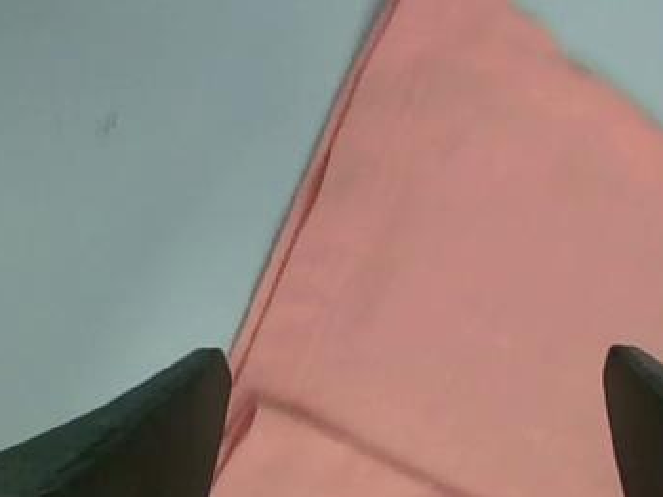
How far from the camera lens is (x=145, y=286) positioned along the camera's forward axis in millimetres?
258

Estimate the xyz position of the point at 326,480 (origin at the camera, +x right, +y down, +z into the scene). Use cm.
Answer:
(-0.2, 9.2, 29.2)

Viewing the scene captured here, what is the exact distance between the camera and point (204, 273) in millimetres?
264

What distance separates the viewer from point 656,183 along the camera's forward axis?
1.059 feet

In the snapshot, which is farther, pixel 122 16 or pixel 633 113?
pixel 633 113

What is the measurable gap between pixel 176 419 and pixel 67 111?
0.15 meters

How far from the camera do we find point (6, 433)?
25.1 centimetres

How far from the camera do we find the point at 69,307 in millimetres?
251

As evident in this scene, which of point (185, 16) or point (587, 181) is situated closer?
point (185, 16)

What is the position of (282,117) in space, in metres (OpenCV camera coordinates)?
(-0.016, -0.045, 0.264)

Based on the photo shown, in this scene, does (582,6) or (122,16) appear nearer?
(122,16)

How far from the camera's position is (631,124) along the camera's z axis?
0.31 metres

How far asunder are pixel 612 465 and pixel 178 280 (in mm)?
225

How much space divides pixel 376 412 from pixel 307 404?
0.03 meters

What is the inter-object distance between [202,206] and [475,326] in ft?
0.40

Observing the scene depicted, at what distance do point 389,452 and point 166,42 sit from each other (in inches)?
6.89

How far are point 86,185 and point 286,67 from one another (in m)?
0.08

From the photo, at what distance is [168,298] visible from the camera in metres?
0.26

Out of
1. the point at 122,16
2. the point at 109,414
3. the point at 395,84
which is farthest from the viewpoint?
the point at 395,84

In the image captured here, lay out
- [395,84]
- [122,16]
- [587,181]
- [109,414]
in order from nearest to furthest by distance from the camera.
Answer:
1. [109,414]
2. [122,16]
3. [395,84]
4. [587,181]

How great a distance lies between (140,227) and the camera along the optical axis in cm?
25.4

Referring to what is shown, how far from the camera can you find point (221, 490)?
27.7 centimetres

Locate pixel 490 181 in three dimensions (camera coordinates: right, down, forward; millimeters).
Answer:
(64, -27, 294)
